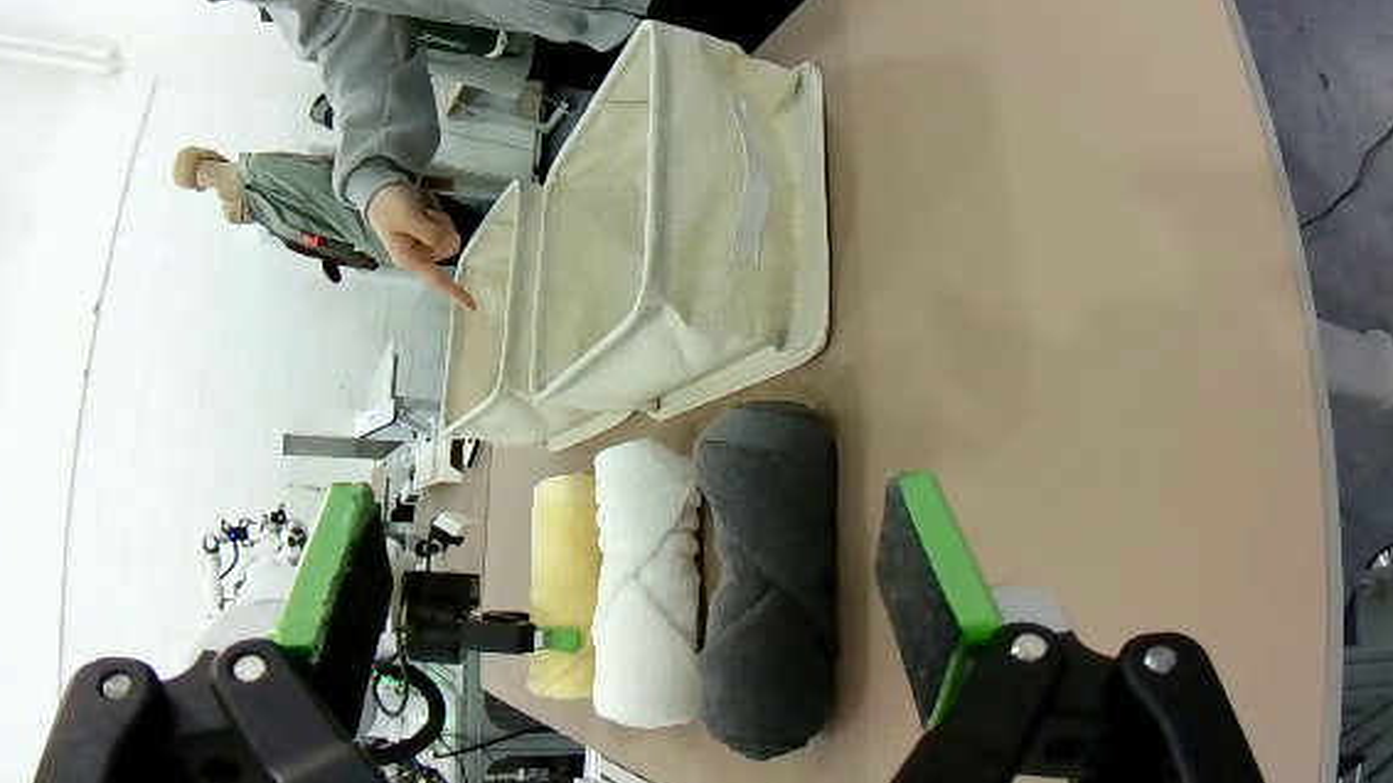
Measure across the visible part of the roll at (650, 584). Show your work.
Real size ≈ 7.4 cm
Edges: (599, 584), (700, 584)
Size in pixels = 700 - 599 = 101 px
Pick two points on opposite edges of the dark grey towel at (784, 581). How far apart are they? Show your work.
Real size ≈ 6.8 cm
Edges: (719, 581), (835, 581)
Size in pixels = 835 - 719 = 116 px
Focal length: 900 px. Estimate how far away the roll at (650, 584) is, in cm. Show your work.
Distance from the camera = focal length · real size / size in pixels = 900 · 7.4 / 101 = 65.9 cm
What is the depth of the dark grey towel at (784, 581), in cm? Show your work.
Distance from the camera = focal length · real size / size in pixels = 900 · 6.8 / 116 = 52.8 cm
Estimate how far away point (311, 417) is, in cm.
531.0
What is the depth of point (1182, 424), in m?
0.314
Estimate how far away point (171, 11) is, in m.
5.240
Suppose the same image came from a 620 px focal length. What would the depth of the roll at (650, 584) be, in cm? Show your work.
Distance from the camera = focal length · real size / size in pixels = 620 · 7.4 / 101 = 45.4 cm
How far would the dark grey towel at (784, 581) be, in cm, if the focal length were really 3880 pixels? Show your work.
Distance from the camera = focal length · real size / size in pixels = 3880 · 6.8 / 116 = 227.4 cm
